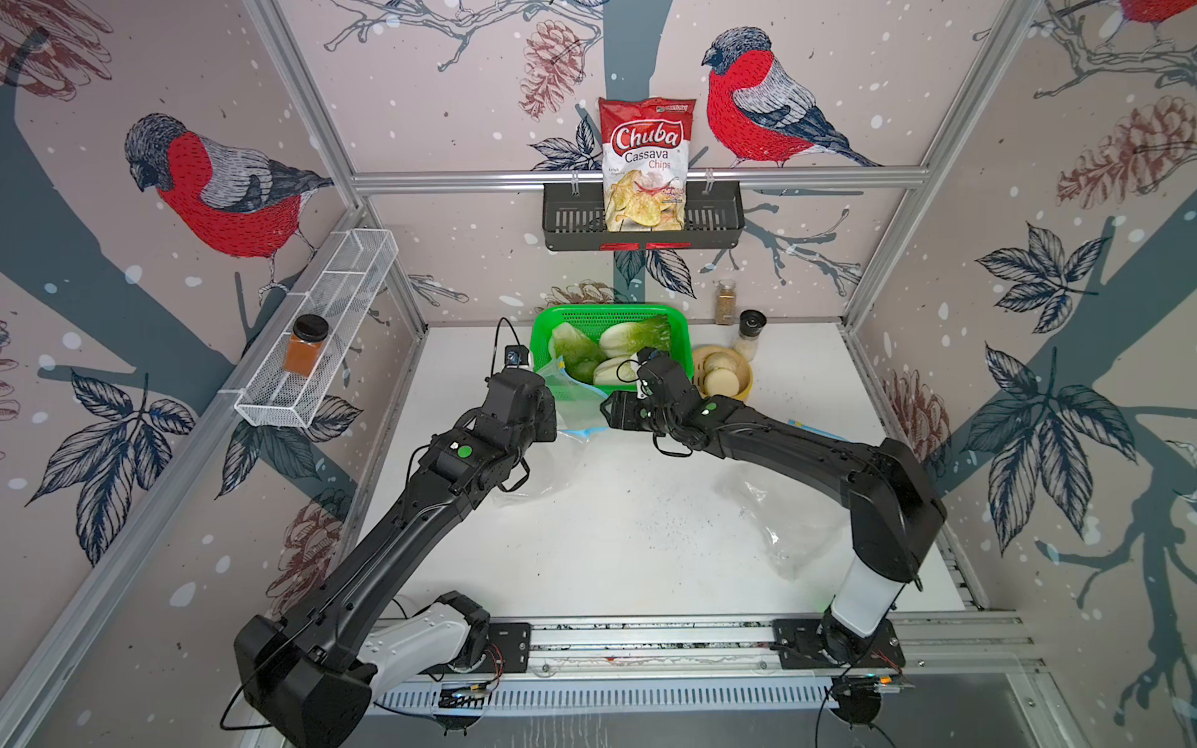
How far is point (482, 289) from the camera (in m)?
1.20
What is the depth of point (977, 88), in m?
0.81
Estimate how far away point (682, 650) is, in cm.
75.7
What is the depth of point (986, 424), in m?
0.84
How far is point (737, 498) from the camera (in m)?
0.90
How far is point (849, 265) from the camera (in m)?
1.18
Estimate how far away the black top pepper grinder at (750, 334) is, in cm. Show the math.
True span ≈ 12.6 cm
Endpoints: (748, 359), (753, 308)
Apparent span = √((753 − 748)² + (359 − 308)²) = 51 px
Focal length ≈ 450 px
Distance = focal length × true span / apparent span = 450 × 12.6 / 51 = 111.2 cm
